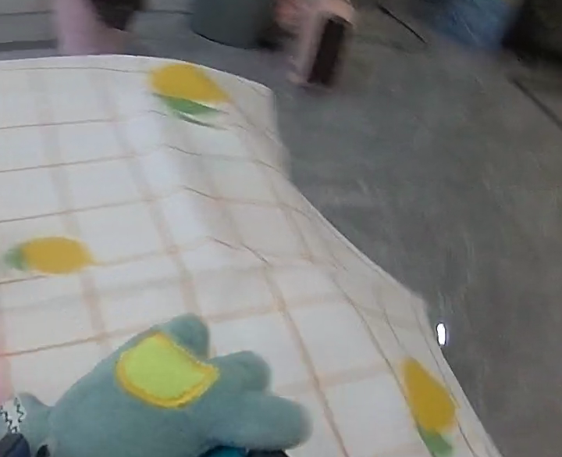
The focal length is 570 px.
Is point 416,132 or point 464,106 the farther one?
point 464,106

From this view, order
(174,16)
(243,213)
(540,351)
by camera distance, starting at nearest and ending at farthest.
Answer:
(243,213), (540,351), (174,16)

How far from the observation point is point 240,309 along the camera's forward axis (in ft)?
0.979

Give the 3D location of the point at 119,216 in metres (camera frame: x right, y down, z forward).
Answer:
(-0.092, -0.007, 0.327)

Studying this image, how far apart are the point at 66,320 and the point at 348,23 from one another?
4.056 feet

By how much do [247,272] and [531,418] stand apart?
77.2cm

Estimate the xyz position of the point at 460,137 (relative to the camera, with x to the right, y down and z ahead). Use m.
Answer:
(0.494, -0.250, 1.531)

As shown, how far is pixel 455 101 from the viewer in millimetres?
1716

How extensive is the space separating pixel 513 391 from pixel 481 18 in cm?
171.0

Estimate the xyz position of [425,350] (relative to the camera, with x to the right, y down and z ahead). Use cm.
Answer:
(9.7, 7.6, 37.4)

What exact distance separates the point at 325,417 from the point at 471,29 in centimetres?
225.7

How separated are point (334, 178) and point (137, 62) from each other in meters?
0.736

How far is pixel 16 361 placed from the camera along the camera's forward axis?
0.242 m

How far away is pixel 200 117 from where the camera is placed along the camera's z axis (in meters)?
0.441

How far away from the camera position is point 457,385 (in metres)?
0.367

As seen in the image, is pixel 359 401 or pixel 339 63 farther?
pixel 339 63

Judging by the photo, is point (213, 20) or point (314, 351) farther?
point (213, 20)

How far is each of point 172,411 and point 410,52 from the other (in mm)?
1968

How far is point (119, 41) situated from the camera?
1272 mm

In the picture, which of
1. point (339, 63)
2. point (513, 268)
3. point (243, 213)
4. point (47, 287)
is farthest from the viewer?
point (339, 63)

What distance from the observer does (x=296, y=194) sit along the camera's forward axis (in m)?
0.433

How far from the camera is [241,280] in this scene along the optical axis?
12.18 inches

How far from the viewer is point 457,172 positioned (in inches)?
54.19
